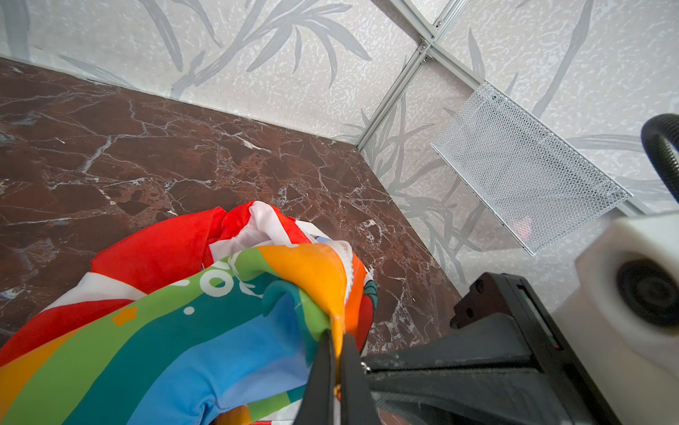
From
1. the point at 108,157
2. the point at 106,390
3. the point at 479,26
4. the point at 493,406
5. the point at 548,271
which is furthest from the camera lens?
the point at 479,26

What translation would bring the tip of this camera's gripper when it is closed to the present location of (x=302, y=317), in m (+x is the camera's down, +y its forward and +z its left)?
(-0.007, 0.011, 0.015)

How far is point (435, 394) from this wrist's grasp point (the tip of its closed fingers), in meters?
0.04

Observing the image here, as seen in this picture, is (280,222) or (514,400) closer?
(514,400)

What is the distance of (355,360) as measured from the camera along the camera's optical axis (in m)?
0.08

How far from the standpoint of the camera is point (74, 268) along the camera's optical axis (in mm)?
244

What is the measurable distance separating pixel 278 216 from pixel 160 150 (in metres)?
0.24

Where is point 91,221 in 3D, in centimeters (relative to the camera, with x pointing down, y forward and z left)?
(1.1, 27.8, 28.8)

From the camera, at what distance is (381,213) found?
0.68 m

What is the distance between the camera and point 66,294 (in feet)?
0.68

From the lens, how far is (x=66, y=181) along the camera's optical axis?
289mm

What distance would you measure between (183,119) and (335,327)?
0.53 m

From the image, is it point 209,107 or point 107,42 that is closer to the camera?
point 107,42

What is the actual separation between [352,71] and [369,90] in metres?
0.11

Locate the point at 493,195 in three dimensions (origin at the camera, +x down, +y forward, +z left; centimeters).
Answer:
(-3.8, 60.4, -39.4)

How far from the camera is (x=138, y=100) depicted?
1.425 feet

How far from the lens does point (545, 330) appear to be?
0.12 meters

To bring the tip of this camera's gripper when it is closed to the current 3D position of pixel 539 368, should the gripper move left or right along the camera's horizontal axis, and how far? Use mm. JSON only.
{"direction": "right", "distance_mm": 88}

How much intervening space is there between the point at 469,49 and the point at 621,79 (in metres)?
0.33

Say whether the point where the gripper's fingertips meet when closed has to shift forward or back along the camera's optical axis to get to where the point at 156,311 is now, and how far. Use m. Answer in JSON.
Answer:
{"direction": "forward", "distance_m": 0.068}

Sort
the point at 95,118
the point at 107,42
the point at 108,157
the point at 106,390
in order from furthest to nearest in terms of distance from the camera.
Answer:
the point at 107,42 > the point at 95,118 > the point at 108,157 > the point at 106,390

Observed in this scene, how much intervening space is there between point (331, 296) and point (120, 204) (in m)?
0.35

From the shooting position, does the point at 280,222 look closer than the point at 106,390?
No

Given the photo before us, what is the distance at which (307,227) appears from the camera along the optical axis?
0.39m

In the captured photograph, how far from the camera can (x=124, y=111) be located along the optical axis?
40.2 centimetres

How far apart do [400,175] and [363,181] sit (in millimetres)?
175

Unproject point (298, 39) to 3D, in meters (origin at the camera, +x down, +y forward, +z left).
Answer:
(-0.381, 0.565, 0.095)
